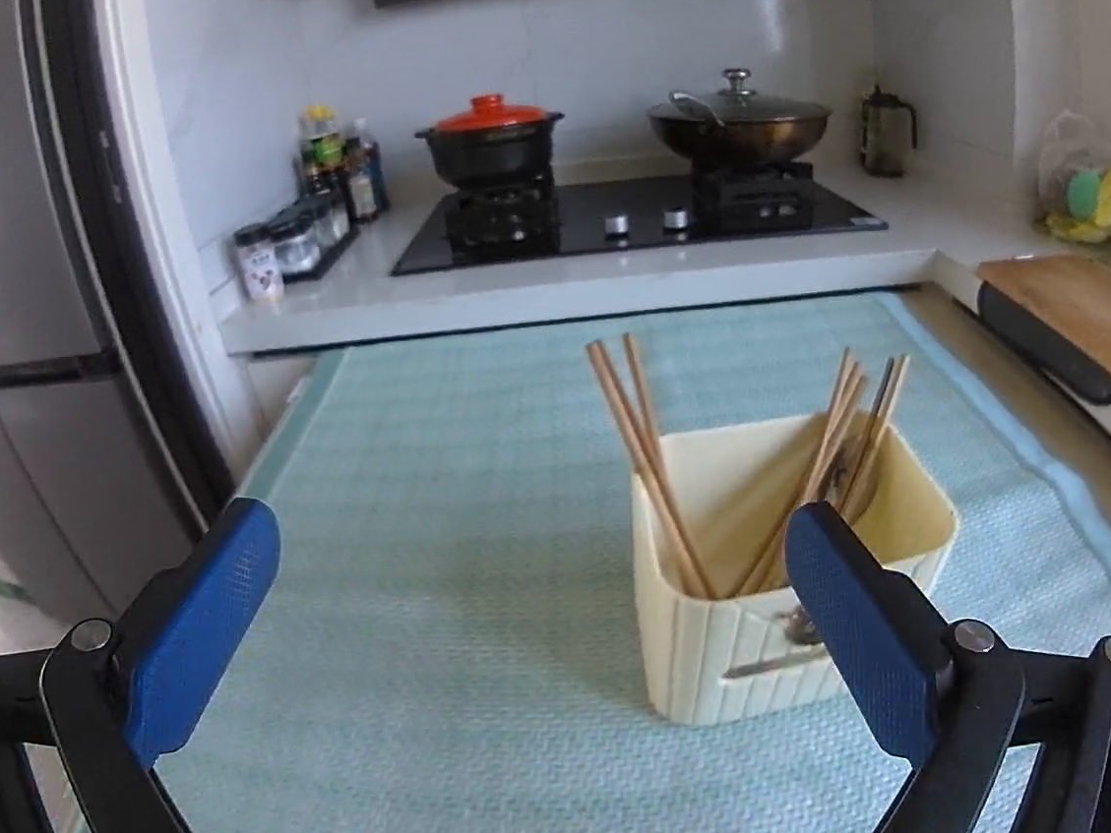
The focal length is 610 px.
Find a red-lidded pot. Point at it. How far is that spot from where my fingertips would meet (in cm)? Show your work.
Where the fingertips would meet: pixel (527, 490), depth ≈ 13.1 cm
Red-lidded pot: pixel (497, 144), depth ≈ 92.3 cm
Forward = object depth - fingertip depth = 92.3 - 13.1 = 79.2 cm
Right of the fingertips ≈ -4.8 cm
Down from the fingertips ≈ -33.0 cm
Distance = √(forward² + right² + down²) = √(79.2² + (-4.8)² + (-33.0)²) = 85.9 cm
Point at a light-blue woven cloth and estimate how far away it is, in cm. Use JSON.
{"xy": [432, 761], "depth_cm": 28.8}
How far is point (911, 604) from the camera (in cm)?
7.2
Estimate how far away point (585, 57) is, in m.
1.17
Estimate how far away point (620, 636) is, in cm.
36.0
